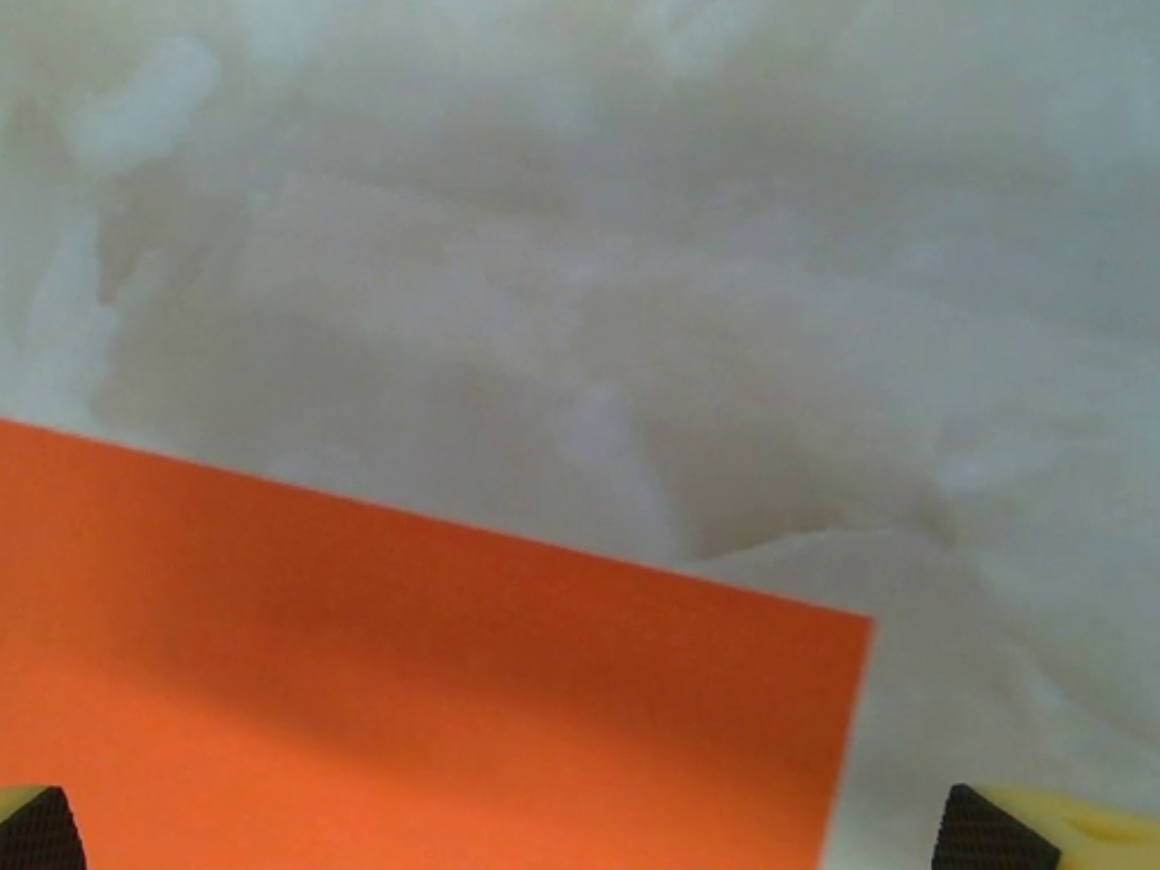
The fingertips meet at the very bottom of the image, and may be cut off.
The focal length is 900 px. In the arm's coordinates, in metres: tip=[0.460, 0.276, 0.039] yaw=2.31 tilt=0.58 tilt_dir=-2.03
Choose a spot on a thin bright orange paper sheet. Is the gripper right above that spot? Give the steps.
Thin bright orange paper sheet: at (396, 768)
Where the gripper would land: (554, 775)
Offset right in the picture ≈ -0.022 m
Offset up in the picture ≈ 0.000 m
Picture right, in the arm's axes = (cos(yaw), sin(yaw)) = (cos(2.31), sin(2.31)) = (-0.674, 0.739)
Picture up, in the arm's axes = (-sin(yaw), cos(yaw)) = (-0.739, -0.674)
Move = offset right × picture right + offset up × picture up = -0.022 × (-0.674, 0.739) + 0.000 × (-0.739, -0.674) = (0.015, -0.016) m
New position = tip + move = (0.460, 0.276) + (0.015, -0.016) = (0.475, 0.260) m
Length of the move = √(0.015² + (-0.016)²) = 0.022 m
Lined up (within 0.02 m)? 0.022 ≥ 0.02, so no
